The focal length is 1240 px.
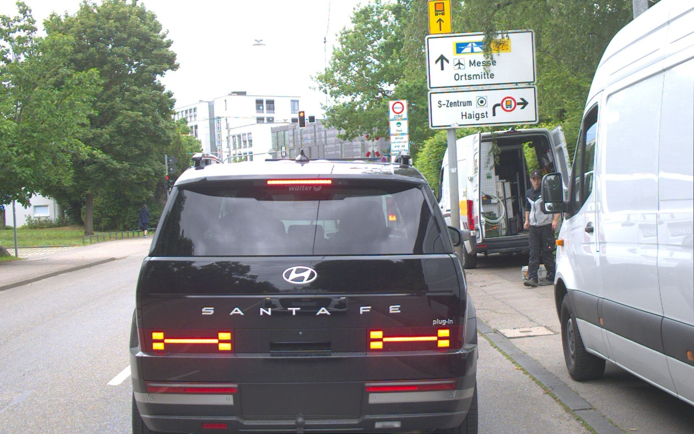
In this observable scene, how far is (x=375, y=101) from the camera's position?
61822 millimetres

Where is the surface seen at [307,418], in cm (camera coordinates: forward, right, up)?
(617, -19, -102)

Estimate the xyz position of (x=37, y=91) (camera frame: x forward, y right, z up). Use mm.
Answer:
(35540, -8827, 3445)

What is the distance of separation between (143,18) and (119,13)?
1806 millimetres

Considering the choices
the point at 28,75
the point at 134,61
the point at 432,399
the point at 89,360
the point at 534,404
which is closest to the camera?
the point at 432,399

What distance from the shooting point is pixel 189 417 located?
606cm

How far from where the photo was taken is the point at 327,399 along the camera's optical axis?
601 cm

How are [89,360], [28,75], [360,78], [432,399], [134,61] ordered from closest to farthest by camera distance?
1. [432,399]
2. [89,360]
3. [28,75]
4. [134,61]
5. [360,78]

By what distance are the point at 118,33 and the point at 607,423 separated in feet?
174

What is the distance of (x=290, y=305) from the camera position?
604cm

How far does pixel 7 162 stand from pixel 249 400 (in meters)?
27.9

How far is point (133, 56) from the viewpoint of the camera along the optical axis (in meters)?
58.3

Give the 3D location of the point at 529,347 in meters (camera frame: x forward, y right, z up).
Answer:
(12.32, 1.84, -1.33)

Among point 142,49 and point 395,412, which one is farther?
point 142,49

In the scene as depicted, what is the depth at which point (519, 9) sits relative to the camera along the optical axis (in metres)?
25.3

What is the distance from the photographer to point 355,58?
6352 cm

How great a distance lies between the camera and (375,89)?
208 ft

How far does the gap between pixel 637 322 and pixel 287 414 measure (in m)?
2.52

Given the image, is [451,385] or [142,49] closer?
[451,385]

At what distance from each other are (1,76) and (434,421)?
1123 inches

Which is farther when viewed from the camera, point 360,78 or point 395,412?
point 360,78

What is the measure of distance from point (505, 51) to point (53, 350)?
12437mm

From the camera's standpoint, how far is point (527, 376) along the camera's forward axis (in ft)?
34.4
